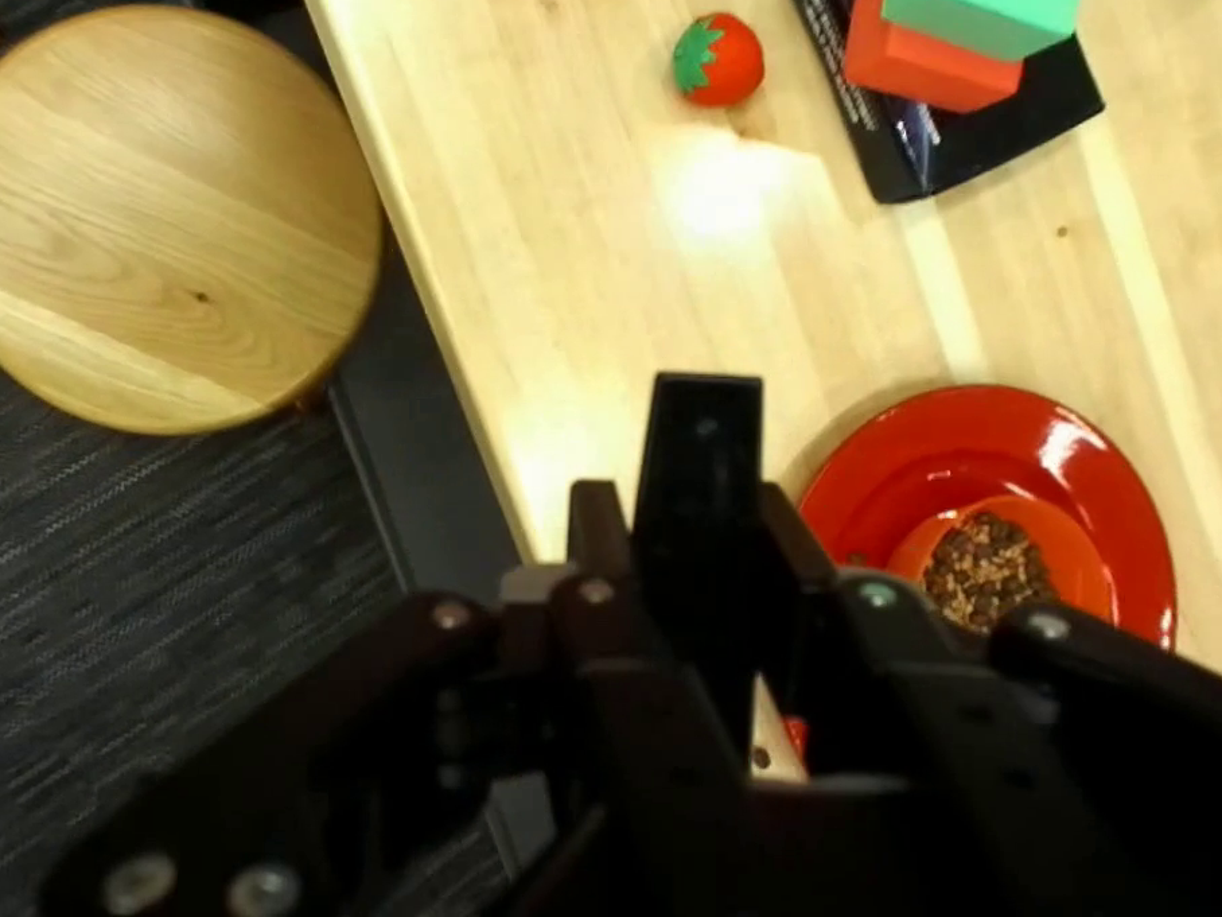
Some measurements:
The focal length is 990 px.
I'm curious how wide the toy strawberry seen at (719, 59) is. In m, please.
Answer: Probably around 0.046 metres.
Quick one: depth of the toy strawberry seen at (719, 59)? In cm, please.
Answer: 48.7 centimetres from the camera.
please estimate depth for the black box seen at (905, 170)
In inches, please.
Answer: I'd estimate 20.4 inches.
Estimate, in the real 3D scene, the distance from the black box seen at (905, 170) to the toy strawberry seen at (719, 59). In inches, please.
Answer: It comes to 4.7 inches.
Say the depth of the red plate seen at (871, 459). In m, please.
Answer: Estimated at 0.532 metres.
